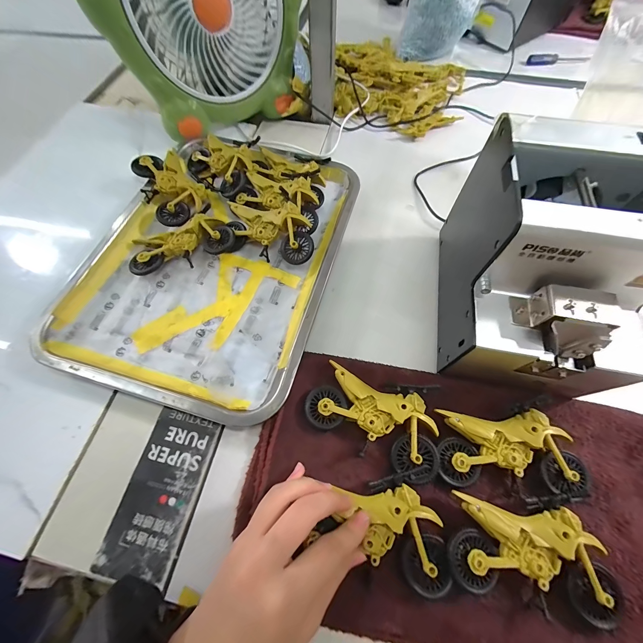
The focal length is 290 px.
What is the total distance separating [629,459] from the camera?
240mm

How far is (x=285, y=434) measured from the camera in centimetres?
25.0

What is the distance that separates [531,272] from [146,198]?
1.359 feet

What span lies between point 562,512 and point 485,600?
8.6 cm

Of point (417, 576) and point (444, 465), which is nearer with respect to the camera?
point (417, 576)

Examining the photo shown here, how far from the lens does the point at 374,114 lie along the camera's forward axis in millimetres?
458

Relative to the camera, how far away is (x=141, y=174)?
361 millimetres

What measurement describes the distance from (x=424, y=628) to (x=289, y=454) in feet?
0.483

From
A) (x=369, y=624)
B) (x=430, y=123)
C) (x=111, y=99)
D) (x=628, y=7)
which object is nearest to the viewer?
(x=369, y=624)

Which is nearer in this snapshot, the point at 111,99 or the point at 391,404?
the point at 391,404

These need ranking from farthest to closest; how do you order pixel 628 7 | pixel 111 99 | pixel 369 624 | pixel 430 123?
1. pixel 111 99
2. pixel 430 123
3. pixel 628 7
4. pixel 369 624

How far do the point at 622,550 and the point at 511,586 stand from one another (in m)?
0.092

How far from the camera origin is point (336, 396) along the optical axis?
259 mm

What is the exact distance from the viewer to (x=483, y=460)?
233 mm

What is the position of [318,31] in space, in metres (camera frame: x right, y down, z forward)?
(-0.004, -0.368, 0.362)

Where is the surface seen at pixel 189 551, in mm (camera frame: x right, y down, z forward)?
(-102, 178, 221)

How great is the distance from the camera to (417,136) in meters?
0.426

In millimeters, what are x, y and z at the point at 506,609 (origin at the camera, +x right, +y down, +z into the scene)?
(132, 207, 204)

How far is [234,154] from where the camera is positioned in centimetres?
35.3

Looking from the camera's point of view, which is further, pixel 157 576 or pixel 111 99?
pixel 111 99

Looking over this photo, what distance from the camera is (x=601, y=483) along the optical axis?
0.236 meters

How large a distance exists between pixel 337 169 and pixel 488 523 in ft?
1.326

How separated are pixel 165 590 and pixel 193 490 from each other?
0.212 ft
